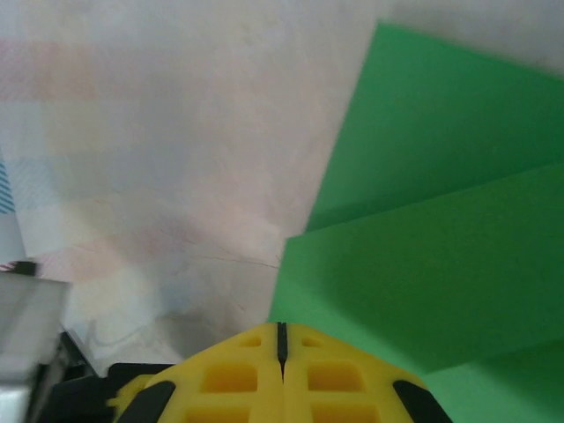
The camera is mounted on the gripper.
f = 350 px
The 3D distance between the spot at [91, 326] and the spot at [488, 318] comes to 384 mm.
Depth-wise, of the spot at [488, 318] and the spot at [91, 326], the nearer is the spot at [488, 318].
In this image, the depth of the spot at [476, 52] is roughly 71 mm.
The spot at [279, 360] lies at roughly 70 mm from the camera.
The 3D distance between the spot at [77, 245] and the spot at [154, 189] comes to 185 mm.
The z-distance from the camera to the spot at [129, 116] is 187 mm.
Weighing the spot at [154, 189] against the spot at [77, 245] for camera distance, the nearer is the spot at [154, 189].
A string stretched from the spot at [279, 360] to the spot at [129, 116] would measure 165 mm.
